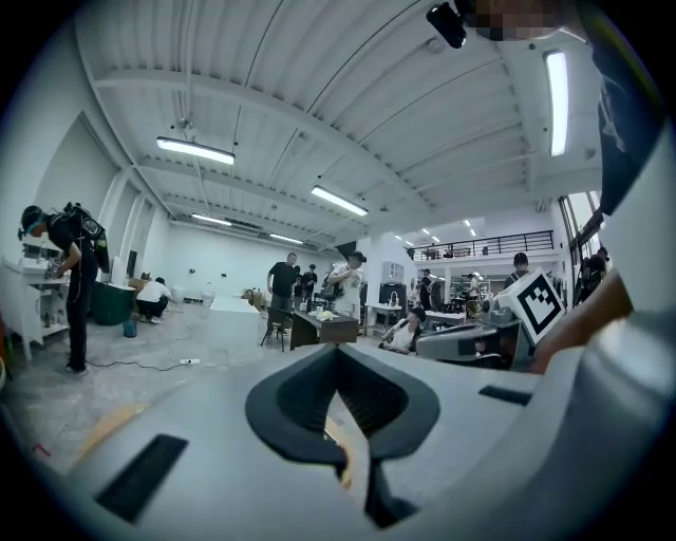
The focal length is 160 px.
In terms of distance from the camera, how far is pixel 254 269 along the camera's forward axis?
4.645 metres

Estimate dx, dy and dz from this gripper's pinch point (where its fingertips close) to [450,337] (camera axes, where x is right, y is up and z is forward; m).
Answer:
(0.136, -0.035, 0.057)

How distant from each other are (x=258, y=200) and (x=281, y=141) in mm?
1964

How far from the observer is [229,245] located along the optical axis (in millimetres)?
4304

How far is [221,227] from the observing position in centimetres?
408.0

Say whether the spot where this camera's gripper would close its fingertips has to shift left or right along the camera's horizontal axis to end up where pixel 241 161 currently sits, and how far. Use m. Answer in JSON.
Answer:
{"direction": "left", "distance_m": 1.530}

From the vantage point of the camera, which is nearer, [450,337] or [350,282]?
[450,337]

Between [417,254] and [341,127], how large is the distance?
193.49 inches

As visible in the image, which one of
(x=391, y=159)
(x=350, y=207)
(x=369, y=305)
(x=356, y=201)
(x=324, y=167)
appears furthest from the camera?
(x=369, y=305)

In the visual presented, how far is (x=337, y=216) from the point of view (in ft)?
12.796

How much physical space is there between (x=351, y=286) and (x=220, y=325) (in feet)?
6.351

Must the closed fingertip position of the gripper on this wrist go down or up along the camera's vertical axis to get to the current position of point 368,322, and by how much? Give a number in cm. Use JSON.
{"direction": "down", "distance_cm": 130.4}

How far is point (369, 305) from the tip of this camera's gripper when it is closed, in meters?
3.742

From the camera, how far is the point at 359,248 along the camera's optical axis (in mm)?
4811

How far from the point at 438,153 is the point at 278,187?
278.1cm

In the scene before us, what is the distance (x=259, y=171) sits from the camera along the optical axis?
2.373 metres

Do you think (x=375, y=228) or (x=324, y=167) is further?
(x=375, y=228)

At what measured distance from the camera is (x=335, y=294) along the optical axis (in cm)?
211.5

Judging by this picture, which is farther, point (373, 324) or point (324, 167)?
point (373, 324)

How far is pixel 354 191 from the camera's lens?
2.841 meters

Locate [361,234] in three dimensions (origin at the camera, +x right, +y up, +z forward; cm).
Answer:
(73.1, 95.9, 446.5)

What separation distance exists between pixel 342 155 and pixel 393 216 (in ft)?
6.907

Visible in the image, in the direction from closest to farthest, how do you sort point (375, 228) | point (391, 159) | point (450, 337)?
1. point (450, 337)
2. point (391, 159)
3. point (375, 228)

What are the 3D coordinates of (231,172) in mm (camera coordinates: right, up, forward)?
(-1884, 1720, 2345)

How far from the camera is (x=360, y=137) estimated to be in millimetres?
1620

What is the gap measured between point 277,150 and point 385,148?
1480mm

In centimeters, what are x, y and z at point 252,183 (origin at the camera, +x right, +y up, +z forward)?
(-162.3, 165.1, 271.5)
